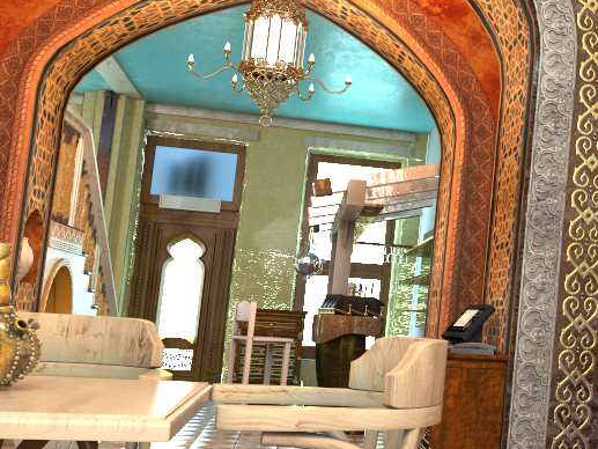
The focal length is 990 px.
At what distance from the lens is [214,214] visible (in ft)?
56.8

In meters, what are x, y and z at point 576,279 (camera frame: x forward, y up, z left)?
(6.04, -0.35, -1.70)

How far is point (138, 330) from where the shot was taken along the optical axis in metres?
3.70

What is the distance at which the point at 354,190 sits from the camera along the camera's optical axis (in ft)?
33.4

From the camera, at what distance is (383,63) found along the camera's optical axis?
504 inches

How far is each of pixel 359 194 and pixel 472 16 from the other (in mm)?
2094

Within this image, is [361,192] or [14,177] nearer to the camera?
[14,177]

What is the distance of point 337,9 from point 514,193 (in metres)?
4.26

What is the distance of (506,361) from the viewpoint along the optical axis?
239 inches

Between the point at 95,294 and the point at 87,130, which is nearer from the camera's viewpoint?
the point at 87,130

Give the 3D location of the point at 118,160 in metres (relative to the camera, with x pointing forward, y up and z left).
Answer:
(16.61, 0.98, 2.62)

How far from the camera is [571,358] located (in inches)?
236

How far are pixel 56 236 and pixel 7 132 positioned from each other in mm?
1581

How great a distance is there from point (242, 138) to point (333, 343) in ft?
23.4

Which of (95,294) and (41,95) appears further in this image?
(95,294)

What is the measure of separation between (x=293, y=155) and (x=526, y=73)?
10.9 metres

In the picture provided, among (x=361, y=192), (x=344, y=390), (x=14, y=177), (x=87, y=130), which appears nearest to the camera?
(x=344, y=390)

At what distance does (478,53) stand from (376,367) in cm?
693

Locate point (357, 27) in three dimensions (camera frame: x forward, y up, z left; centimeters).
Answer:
(1017, 197, -55)

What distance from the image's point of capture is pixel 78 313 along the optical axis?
12.1 metres

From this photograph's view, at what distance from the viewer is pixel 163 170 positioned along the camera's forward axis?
17.3m

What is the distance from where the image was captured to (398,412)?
7.86 ft

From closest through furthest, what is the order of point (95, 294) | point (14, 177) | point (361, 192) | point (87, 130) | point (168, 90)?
1. point (14, 177)
2. point (361, 192)
3. point (87, 130)
4. point (95, 294)
5. point (168, 90)
